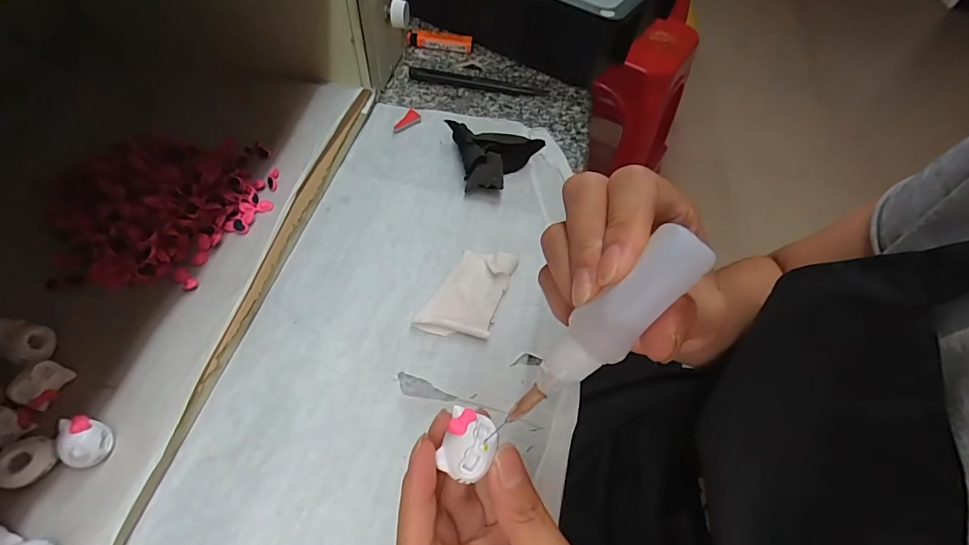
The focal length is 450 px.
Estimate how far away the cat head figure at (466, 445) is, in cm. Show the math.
Opposite edges: (481, 412), (456, 481)
Actual size ≈ 2.8 cm
Apparent size = √((481 − 456)² + (481 − 412)²) = 73 px
Depth = focal length × actual size ÷ apparent size = 450 × 2.8 ÷ 73 = 17.3 cm
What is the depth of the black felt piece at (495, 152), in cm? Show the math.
Opposite edges: (444, 122), (545, 144)
Actual size ≈ 9.3 cm
Apparent size = √((545 − 444)² + (144 − 122)²) = 103 px
Depth = focal length × actual size ÷ apparent size = 450 × 9.3 ÷ 103 = 40.6 cm
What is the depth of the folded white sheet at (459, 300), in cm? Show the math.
Opposite edges: (477, 253), (444, 336)
Actual size ≈ 6.7 cm
Apparent size = √((477 − 444)² + (336 − 253)²) = 89 px
Depth = focal length × actual size ÷ apparent size = 450 × 6.7 ÷ 89 = 33.9 cm
